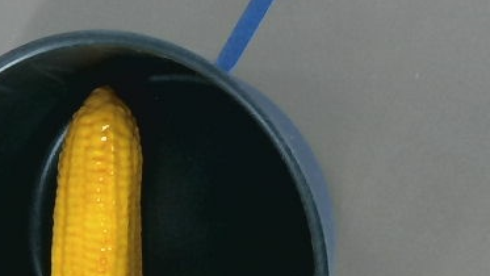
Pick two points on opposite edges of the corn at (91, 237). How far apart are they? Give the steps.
Real span: about 4.0 cm
Edge pixels: (52, 235), (140, 240)
Span in pixels = sqrt((140 - 52)^2 + (240 - 235)^2) = 88 px
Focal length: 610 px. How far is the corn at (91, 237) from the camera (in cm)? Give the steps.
Depth = focal length * real span / span in pixels = 610 * 4.0 / 88 = 27.7 cm
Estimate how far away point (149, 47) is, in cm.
21.9
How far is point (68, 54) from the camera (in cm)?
24.0
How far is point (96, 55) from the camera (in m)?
0.253
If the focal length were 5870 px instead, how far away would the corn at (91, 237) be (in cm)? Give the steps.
Depth = focal length * real span / span in pixels = 5870 * 4.0 / 88 = 266.8 cm
